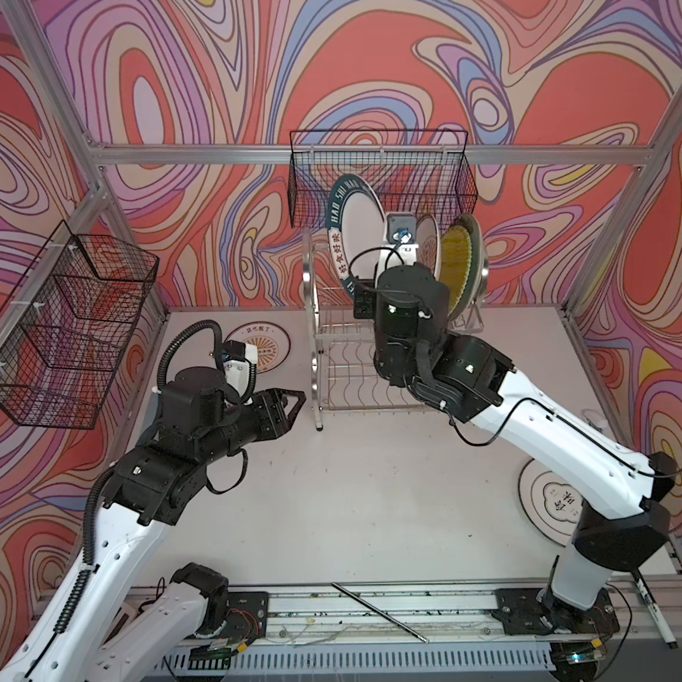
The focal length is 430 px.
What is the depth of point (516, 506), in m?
0.873
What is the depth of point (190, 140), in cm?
90.8
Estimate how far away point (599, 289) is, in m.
1.138
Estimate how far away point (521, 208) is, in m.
1.035
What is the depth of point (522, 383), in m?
0.451
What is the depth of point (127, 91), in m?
0.828
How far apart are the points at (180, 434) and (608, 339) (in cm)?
106.4
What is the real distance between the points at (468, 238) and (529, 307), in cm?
61.2
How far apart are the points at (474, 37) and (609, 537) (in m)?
0.839
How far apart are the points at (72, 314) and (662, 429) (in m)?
1.230
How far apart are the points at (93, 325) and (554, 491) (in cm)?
105.7
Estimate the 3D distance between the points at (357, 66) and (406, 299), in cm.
64.4
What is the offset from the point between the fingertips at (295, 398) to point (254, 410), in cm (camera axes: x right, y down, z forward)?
-4.5, 0.7, -9.1
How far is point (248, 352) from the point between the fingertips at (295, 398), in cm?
11.6
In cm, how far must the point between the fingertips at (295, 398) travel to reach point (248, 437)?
12.4
